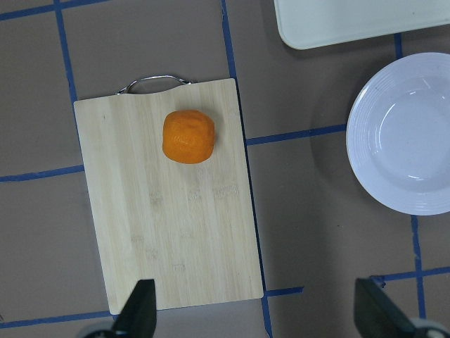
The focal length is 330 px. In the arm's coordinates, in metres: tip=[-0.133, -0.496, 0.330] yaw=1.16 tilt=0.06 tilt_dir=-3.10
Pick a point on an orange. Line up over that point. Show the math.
Orange: at (188, 129)
Spot straight below the gripper: (243, 196)
Gap right in the image ≈ -0.068 m
Gap up in the image ≈ 0.095 m
Image right, in the arm's axes = (cos(yaw), sin(yaw)) = (cos(1.16), sin(1.16)) = (0.399, 0.917)
Image up, in the arm's axes = (-sin(yaw), cos(yaw)) = (-0.917, 0.399)
Move = gap right × image right + gap up × image up = -0.068 × (0.399, 0.917) + 0.095 × (-0.917, 0.399) = (-0.114, -0.024) m
New position = tip + move = (-0.133, -0.496) + (-0.114, -0.024) = (-0.247, -0.520) m
Distance to move = √((-0.114)² + (-0.024)²) = 0.116 m
Lined up already (within 0.02 m)? 0.116 ≥ 0.02, so no
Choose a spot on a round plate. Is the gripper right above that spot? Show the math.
Round plate: at (399, 120)
Spot straight below the gripper: (243, 196)
Gap right in the image ≈ 0.228 m
Gap up in the image ≈ 0.107 m
Image right, in the arm's axes = (cos(yaw), sin(yaw)) = (cos(1.16), sin(1.16)) = (0.399, 0.917)
Image up, in the arm's axes = (-sin(yaw), cos(yaw)) = (-0.917, 0.399)
Move = gap right × image right + gap up × image up = 0.228 × (0.399, 0.917) + 0.107 × (-0.917, 0.399) = (-0.007, 0.252) m
New position = tip + move = (-0.133, -0.496) + (-0.007, 0.252) = (-0.140, -0.244) m
Distance to move = √((-0.007)² + 0.252²) = 0.252 m
Lined up (within 0.02 m)? 0.252 ≥ 0.02, so no
